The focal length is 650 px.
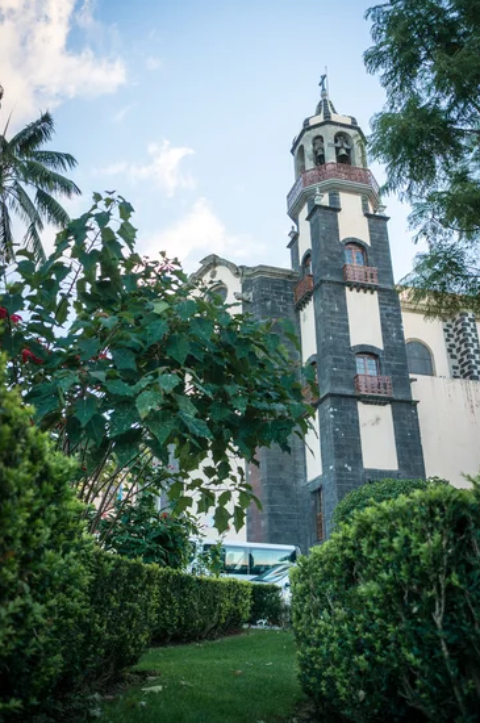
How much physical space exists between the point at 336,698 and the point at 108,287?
337 cm

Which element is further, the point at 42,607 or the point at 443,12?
the point at 443,12

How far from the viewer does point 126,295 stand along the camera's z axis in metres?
5.24

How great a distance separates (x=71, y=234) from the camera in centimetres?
499

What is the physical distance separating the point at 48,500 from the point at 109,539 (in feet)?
22.5

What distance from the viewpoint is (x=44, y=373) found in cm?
499

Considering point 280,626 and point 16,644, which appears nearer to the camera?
point 16,644

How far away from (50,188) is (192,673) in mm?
17671

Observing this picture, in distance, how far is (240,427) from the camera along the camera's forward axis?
490 centimetres

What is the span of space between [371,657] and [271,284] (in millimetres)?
22560

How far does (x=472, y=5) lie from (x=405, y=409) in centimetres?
1365

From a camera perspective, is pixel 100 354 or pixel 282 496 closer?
pixel 100 354

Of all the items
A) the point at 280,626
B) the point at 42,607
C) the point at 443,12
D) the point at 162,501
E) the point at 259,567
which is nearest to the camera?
the point at 42,607

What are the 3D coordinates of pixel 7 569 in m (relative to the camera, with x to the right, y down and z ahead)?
(-0.94, 0.84, 2.66)

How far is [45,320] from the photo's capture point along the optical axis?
4.74m

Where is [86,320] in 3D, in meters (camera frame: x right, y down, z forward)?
(-1.17, -0.32, 4.97)

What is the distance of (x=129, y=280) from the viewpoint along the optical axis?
5245 millimetres

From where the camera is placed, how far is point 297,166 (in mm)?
27742

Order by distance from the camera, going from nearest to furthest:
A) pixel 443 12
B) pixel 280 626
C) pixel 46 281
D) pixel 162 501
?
pixel 46 281 < pixel 443 12 < pixel 280 626 < pixel 162 501

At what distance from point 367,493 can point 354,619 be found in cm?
1023

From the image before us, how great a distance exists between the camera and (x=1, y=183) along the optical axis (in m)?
19.1

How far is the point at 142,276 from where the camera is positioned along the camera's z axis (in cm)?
565

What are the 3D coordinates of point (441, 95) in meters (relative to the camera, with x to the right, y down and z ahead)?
(3.75, -4.97, 12.06)
